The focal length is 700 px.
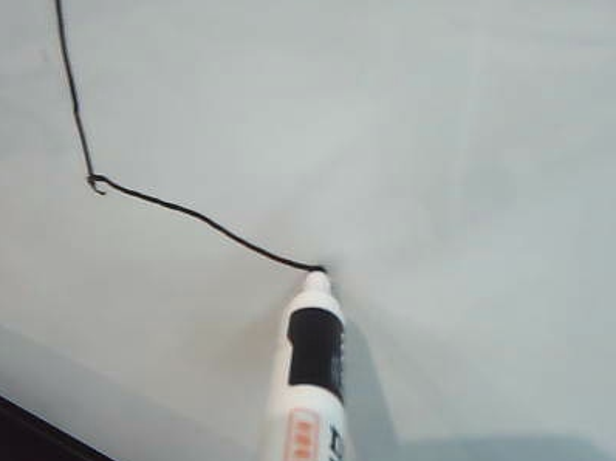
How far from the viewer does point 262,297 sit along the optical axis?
205 millimetres

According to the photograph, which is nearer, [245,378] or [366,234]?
[366,234]

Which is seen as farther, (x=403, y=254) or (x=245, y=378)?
(x=245, y=378)

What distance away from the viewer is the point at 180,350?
0.24 m

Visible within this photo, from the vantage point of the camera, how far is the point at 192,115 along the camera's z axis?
7.26 inches

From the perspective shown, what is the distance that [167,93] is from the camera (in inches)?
7.31

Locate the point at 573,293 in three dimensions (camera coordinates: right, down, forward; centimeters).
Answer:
(5.6, 1.3, 14.5)

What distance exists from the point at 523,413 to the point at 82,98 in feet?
0.49

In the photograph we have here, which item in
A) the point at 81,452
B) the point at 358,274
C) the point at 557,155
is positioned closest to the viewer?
the point at 557,155

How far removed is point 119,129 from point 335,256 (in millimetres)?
73

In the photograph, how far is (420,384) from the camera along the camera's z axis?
185 millimetres

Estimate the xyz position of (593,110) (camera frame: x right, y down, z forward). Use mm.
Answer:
(51, -21, 124)

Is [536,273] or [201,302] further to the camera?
[201,302]

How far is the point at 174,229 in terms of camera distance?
21.3 cm

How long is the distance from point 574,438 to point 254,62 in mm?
117

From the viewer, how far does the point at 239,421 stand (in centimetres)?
24.7

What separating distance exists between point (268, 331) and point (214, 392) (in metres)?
0.05

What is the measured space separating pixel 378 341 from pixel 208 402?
9.2 centimetres

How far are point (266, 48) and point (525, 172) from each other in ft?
0.21

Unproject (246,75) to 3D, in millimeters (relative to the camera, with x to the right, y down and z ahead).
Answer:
(-14, -36, 167)

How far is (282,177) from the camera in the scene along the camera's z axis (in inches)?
6.96

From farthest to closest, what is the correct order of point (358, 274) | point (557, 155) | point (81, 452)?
point (81, 452), point (358, 274), point (557, 155)

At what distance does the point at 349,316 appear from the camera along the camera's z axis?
0.614 feet
